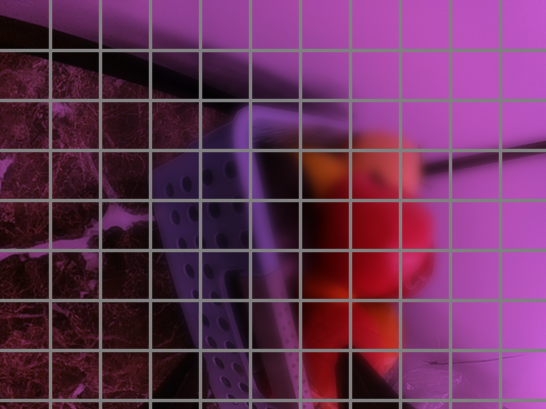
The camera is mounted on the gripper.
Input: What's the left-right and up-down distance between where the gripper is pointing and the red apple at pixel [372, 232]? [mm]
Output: Shift 52mm to the right and 17mm up.
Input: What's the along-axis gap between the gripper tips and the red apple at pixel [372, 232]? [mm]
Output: About 62mm along the axis.
